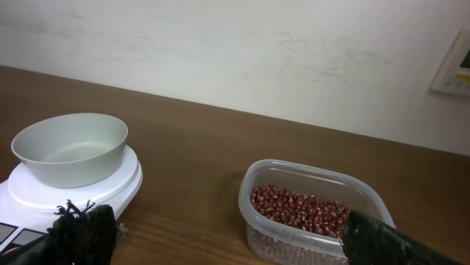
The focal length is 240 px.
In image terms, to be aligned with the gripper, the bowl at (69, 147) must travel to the right.
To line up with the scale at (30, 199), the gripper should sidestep left.
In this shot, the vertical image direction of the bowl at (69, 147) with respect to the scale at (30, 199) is up.
